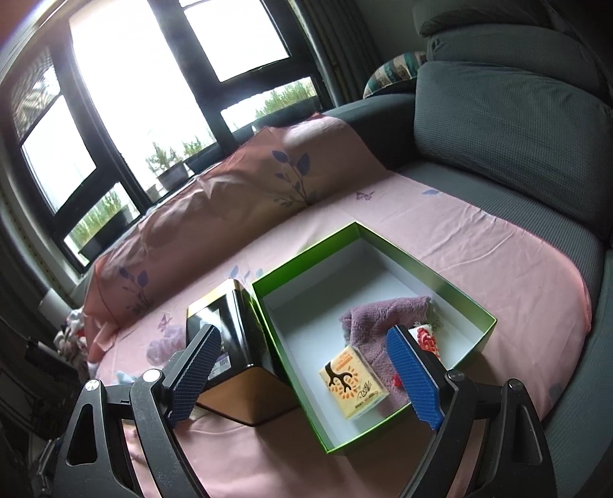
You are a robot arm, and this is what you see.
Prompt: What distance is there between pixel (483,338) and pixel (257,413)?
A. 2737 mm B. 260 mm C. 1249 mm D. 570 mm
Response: B

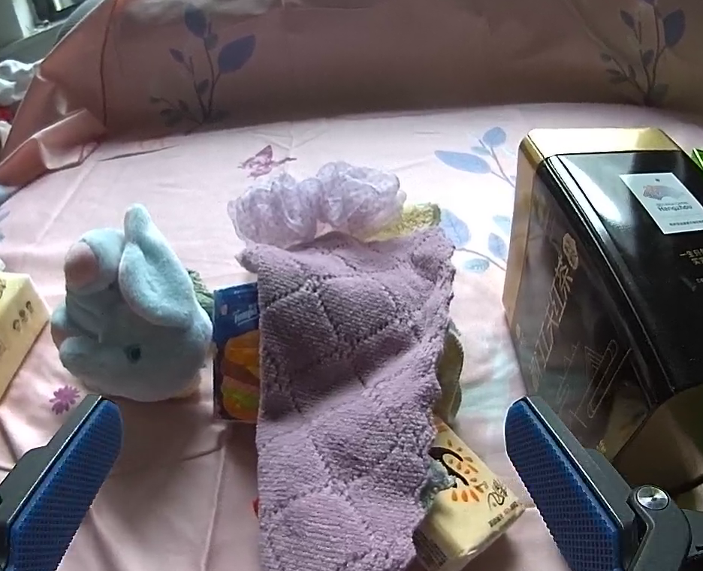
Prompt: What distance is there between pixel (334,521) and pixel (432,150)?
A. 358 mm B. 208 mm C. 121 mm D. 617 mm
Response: A

